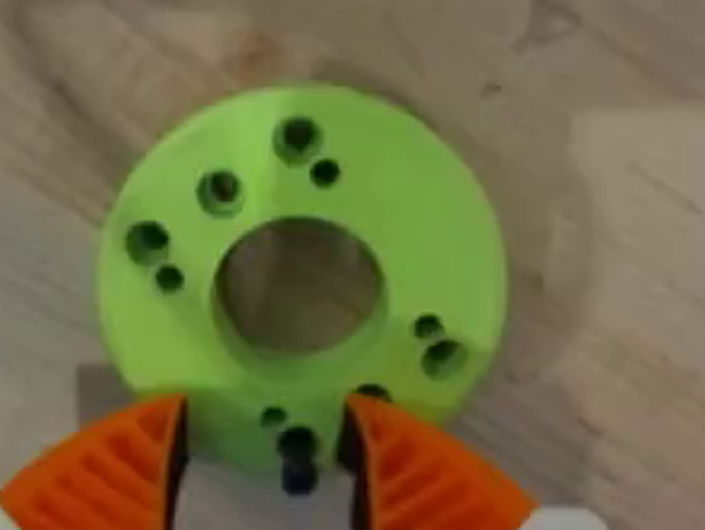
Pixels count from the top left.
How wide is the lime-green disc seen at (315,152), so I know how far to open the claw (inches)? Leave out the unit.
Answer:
3.5
